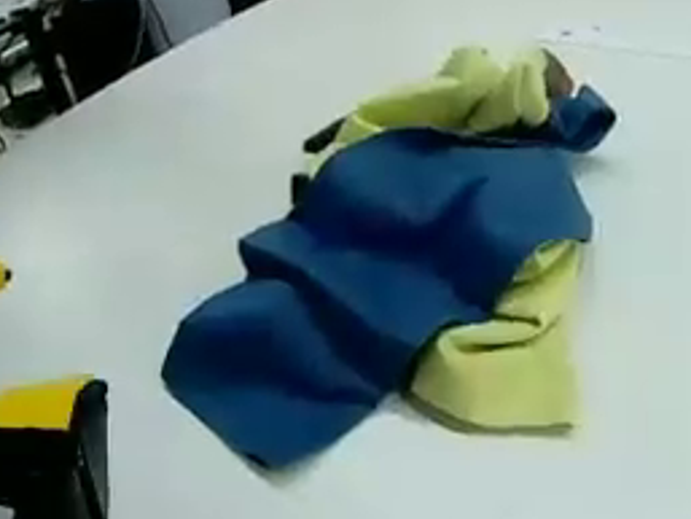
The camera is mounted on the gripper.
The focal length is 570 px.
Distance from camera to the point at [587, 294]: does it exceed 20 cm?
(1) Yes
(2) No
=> 1
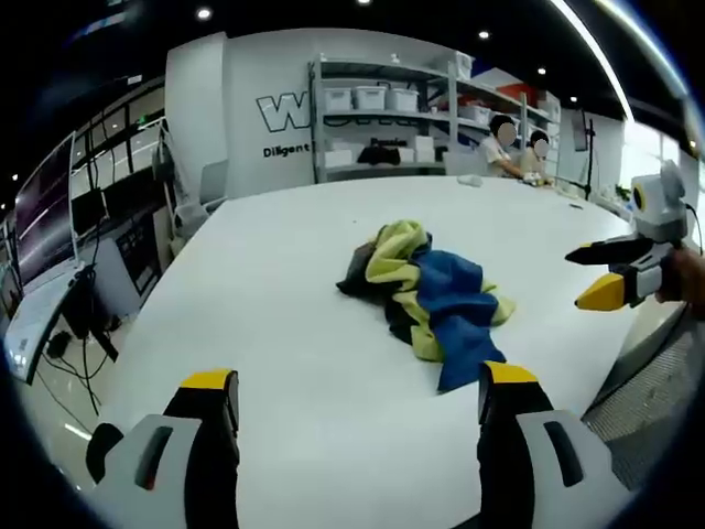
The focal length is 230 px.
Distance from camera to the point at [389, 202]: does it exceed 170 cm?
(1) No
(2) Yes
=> 1
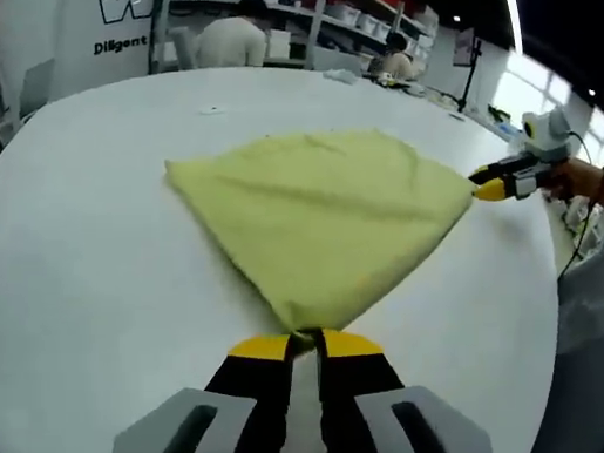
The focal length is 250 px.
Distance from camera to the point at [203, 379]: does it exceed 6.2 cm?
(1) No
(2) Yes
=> 2
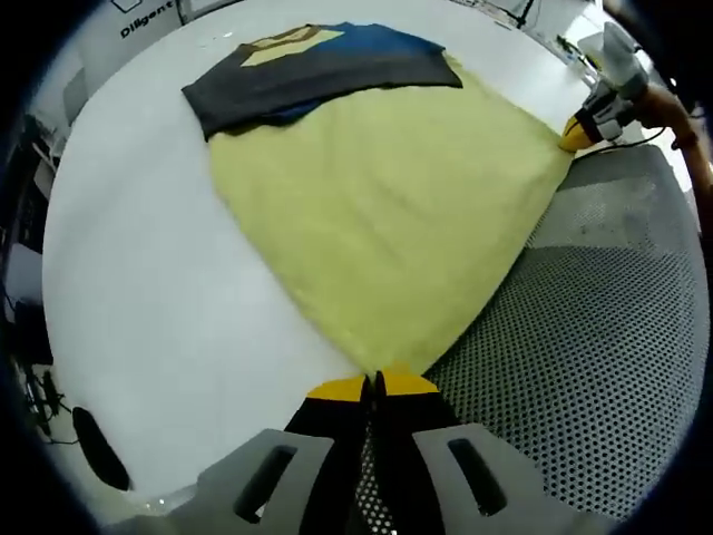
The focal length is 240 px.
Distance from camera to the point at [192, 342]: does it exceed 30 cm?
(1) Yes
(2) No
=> 2
